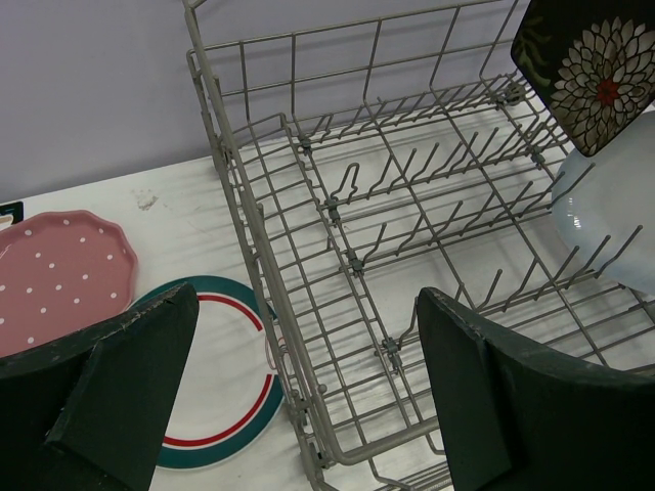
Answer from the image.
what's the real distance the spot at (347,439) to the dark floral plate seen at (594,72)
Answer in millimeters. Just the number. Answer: 461
